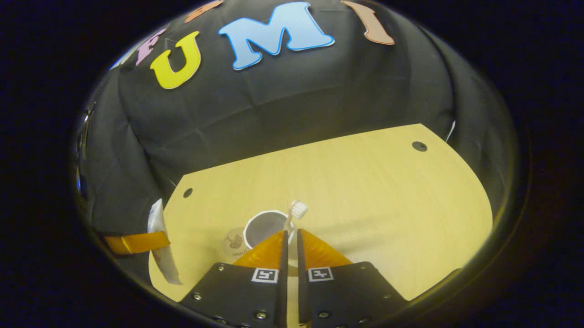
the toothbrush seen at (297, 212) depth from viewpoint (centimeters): 14.2
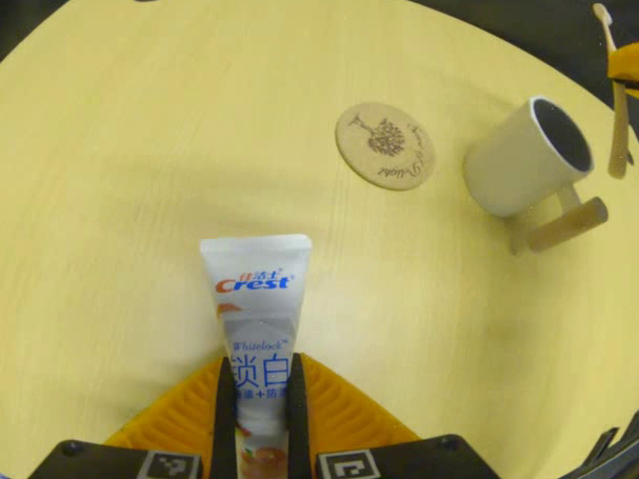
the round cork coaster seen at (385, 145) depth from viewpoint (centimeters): 28.0
